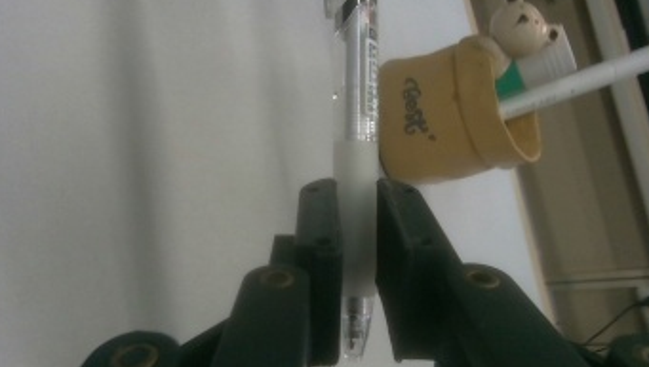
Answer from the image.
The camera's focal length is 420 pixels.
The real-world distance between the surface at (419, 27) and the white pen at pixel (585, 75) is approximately 15.4 centimetres.
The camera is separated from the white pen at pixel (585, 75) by 23.2 centimetres.
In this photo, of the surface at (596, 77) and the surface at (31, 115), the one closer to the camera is the surface at (31, 115).
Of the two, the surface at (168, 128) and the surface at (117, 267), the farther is the surface at (168, 128).
